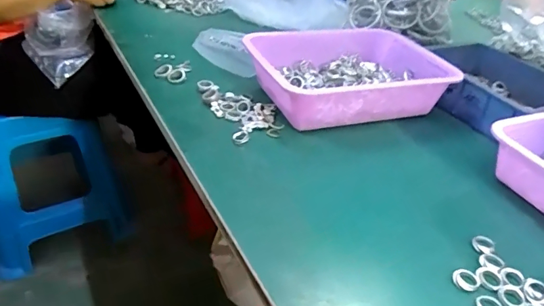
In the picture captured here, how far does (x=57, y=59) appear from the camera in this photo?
3.040 feet

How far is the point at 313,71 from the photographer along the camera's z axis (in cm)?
73.4

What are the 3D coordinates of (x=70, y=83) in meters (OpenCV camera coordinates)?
(-0.447, -0.155, 0.958)

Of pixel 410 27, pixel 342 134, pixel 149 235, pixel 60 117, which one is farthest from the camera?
pixel 149 235

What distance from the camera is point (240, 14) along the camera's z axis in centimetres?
96.5

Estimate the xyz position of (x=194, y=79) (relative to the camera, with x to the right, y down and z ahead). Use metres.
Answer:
(-0.129, -0.122, 0.717)

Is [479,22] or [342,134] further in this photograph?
[479,22]

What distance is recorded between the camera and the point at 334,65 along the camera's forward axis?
0.733m

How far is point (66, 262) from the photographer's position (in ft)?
3.965

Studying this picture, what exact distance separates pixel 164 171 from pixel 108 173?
17.8 cm

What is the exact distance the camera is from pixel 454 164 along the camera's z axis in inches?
23.10

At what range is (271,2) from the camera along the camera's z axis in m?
1.121

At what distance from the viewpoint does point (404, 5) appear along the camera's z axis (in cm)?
81.5

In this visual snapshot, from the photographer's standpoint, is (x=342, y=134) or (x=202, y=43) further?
(x=202, y=43)

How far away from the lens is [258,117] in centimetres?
63.1

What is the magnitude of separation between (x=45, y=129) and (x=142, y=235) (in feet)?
1.289

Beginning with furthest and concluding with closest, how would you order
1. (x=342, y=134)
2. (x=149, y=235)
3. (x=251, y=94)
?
(x=149, y=235) → (x=251, y=94) → (x=342, y=134)

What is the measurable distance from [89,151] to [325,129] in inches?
30.02

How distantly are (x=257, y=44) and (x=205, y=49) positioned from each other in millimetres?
111

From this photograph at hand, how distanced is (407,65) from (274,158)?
0.344 m

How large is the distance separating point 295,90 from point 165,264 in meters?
0.879

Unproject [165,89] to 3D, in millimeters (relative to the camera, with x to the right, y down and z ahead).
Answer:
(-171, -102, 690)

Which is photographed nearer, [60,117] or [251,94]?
[251,94]
